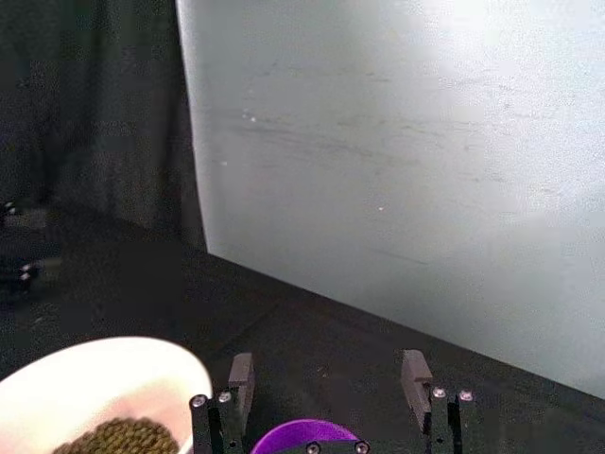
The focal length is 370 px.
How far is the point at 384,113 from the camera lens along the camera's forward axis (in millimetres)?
676

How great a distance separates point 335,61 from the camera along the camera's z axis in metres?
0.698

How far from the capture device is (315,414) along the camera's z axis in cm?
31.8

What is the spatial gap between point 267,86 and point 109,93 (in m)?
0.345

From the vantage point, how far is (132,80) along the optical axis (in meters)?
0.810

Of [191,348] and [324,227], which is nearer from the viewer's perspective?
[191,348]

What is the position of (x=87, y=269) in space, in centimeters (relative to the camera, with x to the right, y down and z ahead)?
(-30.4, 5.9, 52.5)

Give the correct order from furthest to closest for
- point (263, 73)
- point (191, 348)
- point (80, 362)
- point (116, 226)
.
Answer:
point (263, 73)
point (116, 226)
point (191, 348)
point (80, 362)

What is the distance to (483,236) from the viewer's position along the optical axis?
0.645 metres

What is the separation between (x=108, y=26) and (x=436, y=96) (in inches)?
26.24

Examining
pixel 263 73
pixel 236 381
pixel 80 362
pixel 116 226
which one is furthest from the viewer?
pixel 263 73

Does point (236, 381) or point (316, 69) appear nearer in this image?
point (236, 381)

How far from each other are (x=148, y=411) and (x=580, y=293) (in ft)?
2.113

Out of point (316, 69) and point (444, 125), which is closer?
point (444, 125)

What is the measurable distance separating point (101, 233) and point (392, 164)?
1.754 feet

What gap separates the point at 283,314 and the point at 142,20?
71.5 cm

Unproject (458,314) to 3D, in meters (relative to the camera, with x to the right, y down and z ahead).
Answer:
(0.300, 0.167, 0.711)

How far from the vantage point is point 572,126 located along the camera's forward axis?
53.6cm

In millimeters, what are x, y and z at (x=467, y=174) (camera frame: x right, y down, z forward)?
(282, -90, 630)

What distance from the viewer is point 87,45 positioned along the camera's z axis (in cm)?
74.8

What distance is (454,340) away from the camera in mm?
732

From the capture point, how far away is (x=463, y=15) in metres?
0.569

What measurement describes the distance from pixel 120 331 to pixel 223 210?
22.90 inches
